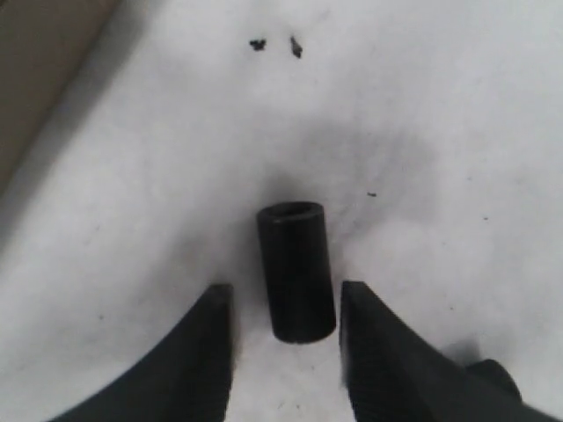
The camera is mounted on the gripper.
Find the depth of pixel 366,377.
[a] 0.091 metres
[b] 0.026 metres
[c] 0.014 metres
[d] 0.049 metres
[a] 0.091 metres
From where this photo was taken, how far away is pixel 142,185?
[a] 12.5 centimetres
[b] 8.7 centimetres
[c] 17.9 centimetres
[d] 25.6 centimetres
[a] 12.5 centimetres
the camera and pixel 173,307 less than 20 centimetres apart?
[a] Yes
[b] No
[a] Yes
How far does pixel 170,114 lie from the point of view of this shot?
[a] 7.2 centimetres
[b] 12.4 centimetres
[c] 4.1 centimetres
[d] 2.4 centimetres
[b] 12.4 centimetres
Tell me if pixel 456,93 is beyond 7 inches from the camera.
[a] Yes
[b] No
[b] No
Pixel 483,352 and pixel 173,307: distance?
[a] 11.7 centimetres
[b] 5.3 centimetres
[a] 11.7 centimetres
